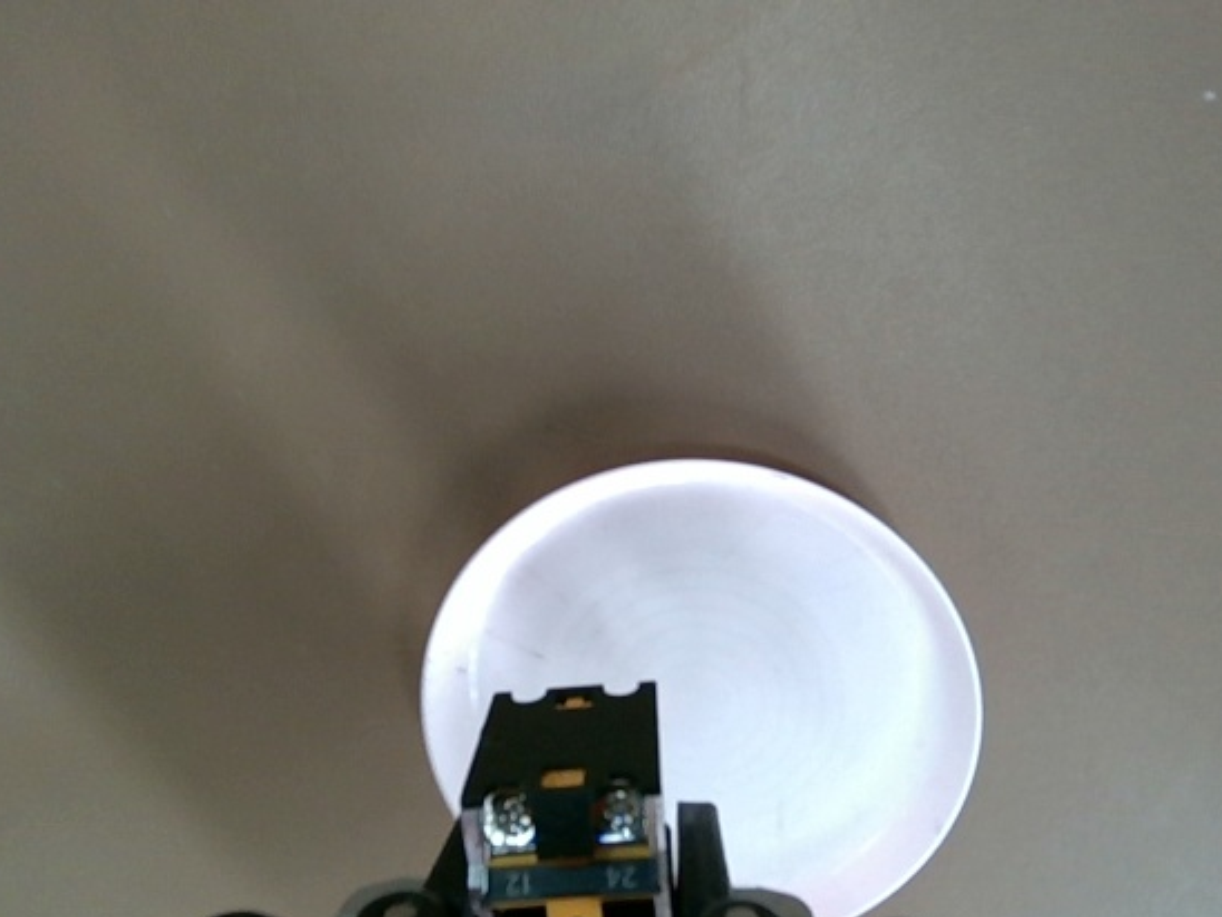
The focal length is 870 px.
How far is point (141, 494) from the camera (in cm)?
29.6
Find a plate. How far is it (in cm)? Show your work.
Position in the image: (806, 648)
Endpoints: (451, 591), (977, 753)
Span in the image = √((977 − 451)² + (753 − 591)²) = 550 px
Actual span ≈ 18.0 cm
Distance = focal length × actual span ÷ span in the image = 870 × 18.0 ÷ 550 = 28.5 cm
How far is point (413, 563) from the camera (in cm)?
29.6
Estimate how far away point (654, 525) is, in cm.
27.6
